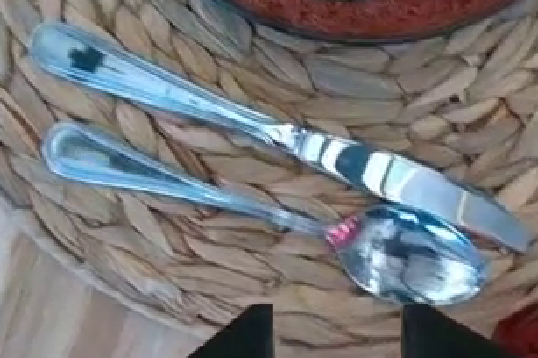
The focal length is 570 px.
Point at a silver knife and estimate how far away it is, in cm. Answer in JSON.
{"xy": [74, 55], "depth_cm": 22.1}
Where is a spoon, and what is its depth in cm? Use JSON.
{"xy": [414, 260], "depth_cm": 20.8}
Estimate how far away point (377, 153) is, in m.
0.234
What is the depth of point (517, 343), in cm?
23.6
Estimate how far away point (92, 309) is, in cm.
24.0
